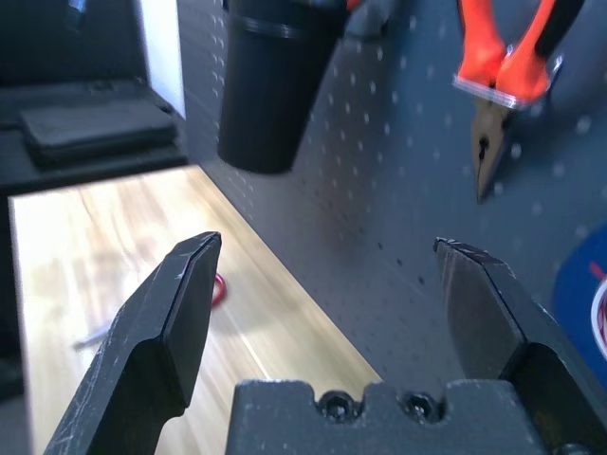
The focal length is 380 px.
- Tell me the distance from the camera to the spot at pixel (x=316, y=336). (in mm)
- Around 414 mm.
- i need the depth for the spot at pixel (x=581, y=332)
(in mm)
- 192 mm or so.
- Guess how far the spot at pixel (x=45, y=229) is from the lens. (in mm)
- About 510 mm.
- Does the spot at pixel (x=17, y=26) lie farther from the camera than the spot at pixel (x=555, y=38)? True or false?
- True
